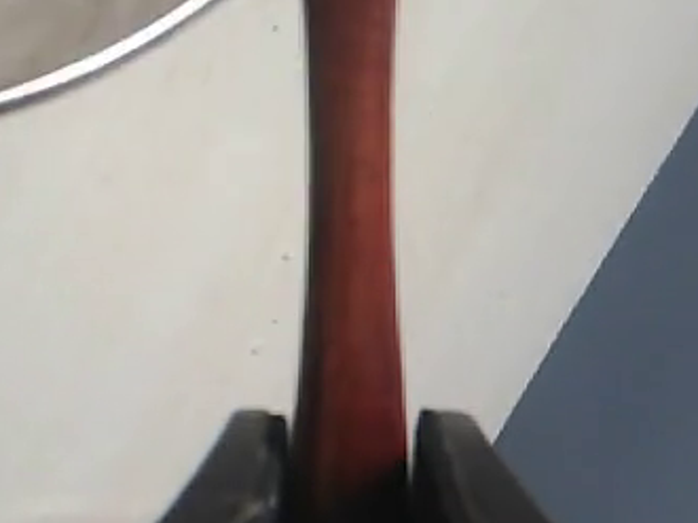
From this vantage point, how far off is the slim reddish-brown wooden spoon at [339, 128]?
Options: 15.2 cm | 6.1 cm | 9.7 cm | 3.9 cm
Answer:
9.7 cm
From this vantage point, how far off is point [225, 469]?
Options: 5.9 cm | 10.0 cm | 3.5 cm | 2.0 cm
Answer:
10.0 cm
From this vantage point, how far off is point [235, 147]?
Options: 49.1 cm | 96.8 cm | 24.9 cm | 190.9 cm
Answer:
24.9 cm
From this vantage point, how far off is point [383, 276]?
Options: 14.9 cm | 10.2 cm
Answer:
10.2 cm
From this vantage point, how far off is point [428, 28]?
Options: 57.8 cm | 28.1 cm | 13.7 cm | 6.6 cm
Answer:
28.1 cm
From this vantage point, how far off is point [485, 53]?
Options: 31.1 cm | 18.1 cm
Answer:
31.1 cm
